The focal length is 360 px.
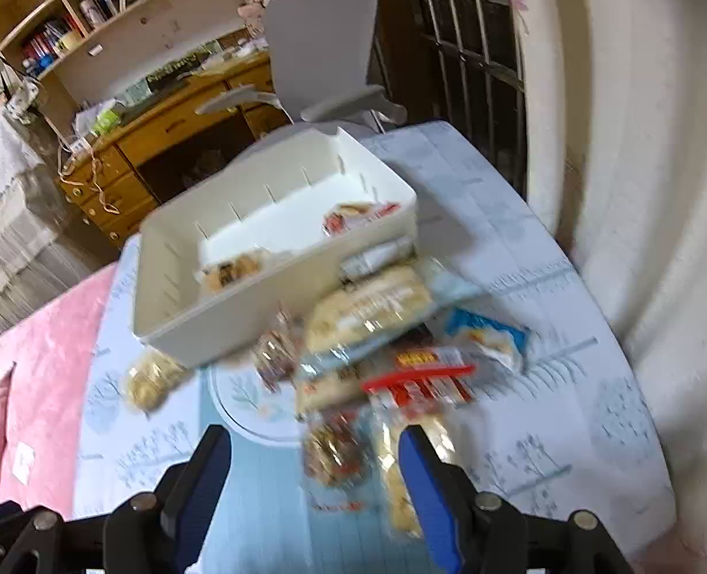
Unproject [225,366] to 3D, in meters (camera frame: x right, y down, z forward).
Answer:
(-0.143, 0.087, 0.369)

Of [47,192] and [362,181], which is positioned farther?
[47,192]

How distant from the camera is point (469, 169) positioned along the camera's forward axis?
0.488m

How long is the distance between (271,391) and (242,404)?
3.4cm

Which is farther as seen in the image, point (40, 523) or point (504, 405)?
point (504, 405)

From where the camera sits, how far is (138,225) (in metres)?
1.388

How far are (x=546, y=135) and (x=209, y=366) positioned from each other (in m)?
0.456

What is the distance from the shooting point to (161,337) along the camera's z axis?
31.4 centimetres

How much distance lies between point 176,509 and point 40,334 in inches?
44.04

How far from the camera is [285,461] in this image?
0.288 meters

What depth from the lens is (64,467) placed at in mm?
464

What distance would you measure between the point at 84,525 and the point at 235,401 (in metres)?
0.298

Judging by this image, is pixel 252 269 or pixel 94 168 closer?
pixel 252 269

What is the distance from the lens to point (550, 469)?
23.2cm

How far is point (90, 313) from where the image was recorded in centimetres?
71.5

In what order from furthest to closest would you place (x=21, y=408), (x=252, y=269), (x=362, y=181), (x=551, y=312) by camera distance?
(x=21, y=408), (x=362, y=181), (x=252, y=269), (x=551, y=312)

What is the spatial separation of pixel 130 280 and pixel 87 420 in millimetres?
261

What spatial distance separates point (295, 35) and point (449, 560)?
1207 millimetres

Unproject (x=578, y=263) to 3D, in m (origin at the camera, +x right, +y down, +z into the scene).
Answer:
(0.309, -0.043, 0.416)

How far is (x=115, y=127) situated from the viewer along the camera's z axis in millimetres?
1142

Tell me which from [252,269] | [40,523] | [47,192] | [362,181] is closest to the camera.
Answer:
[40,523]

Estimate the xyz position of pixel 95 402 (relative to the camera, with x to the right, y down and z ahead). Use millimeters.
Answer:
(-362, 152, 383)

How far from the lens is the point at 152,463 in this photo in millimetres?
311
